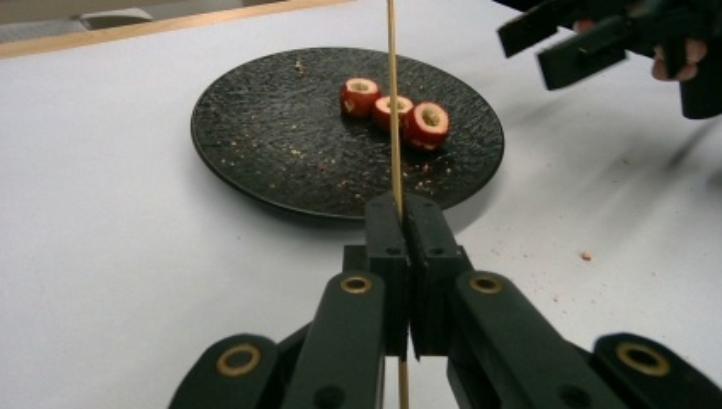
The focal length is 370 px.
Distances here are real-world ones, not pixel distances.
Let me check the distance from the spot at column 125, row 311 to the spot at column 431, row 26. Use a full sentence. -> From the spot at column 125, row 311 to the spot at column 431, row 26 it is 0.442 metres.
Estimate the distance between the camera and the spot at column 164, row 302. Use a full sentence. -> The distance between the camera and the spot at column 164, row 302 comes out to 0.168 metres.
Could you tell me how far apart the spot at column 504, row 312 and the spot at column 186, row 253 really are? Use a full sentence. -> The distance of the spot at column 504, row 312 from the spot at column 186, row 253 is about 0.170 metres.
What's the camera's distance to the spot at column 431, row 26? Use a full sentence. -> Measured from the camera, the spot at column 431, row 26 is 0.457 metres away.
